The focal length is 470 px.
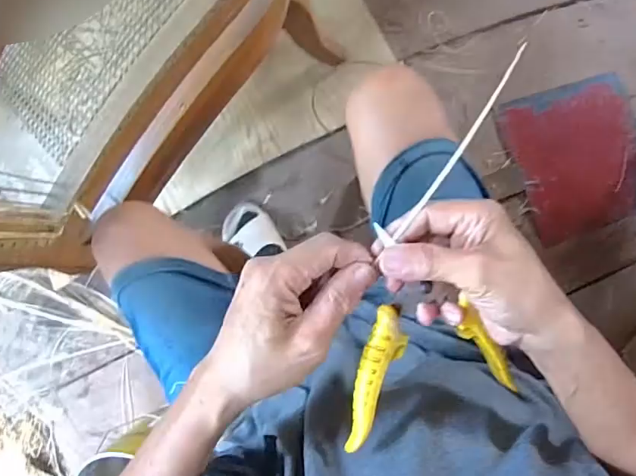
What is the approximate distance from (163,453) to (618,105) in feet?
3.342

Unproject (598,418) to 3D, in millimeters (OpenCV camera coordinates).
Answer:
(198, 126, 269)

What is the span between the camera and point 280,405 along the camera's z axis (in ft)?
1.394

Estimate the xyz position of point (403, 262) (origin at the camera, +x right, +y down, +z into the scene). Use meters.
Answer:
(0.052, 0.015, 0.283)

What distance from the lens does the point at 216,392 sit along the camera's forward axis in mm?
271

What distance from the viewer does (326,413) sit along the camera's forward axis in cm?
34.6

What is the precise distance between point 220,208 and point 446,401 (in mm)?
711

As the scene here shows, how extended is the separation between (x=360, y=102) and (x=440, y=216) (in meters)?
0.215

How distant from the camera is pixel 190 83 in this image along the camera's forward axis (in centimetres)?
48.9

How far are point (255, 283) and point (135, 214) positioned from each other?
0.979 feet

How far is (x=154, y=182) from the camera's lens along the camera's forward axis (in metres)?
0.575

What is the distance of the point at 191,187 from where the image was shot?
3.087 feet

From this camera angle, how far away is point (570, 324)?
0.846 feet

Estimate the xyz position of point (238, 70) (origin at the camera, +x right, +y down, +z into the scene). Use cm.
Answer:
(-10.3, -21.2, 55.5)

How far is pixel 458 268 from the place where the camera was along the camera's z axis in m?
0.268

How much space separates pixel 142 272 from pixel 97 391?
0.719 metres

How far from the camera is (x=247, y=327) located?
0.266 meters
